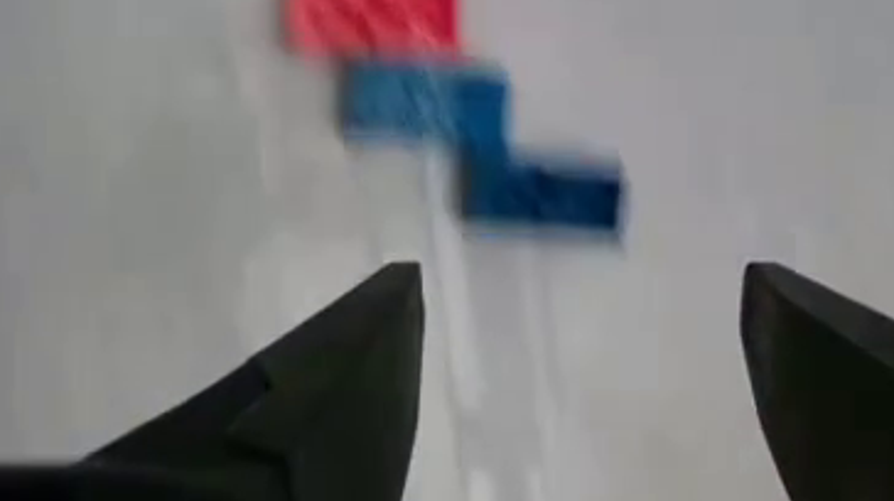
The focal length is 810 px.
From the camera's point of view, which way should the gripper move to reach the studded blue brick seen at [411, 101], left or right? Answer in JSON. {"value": "left"}
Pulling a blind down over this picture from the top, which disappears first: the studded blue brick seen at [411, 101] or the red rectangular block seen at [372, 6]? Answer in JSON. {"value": "the red rectangular block"}
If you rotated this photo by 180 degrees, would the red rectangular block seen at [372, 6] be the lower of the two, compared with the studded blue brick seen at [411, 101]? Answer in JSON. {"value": "yes"}
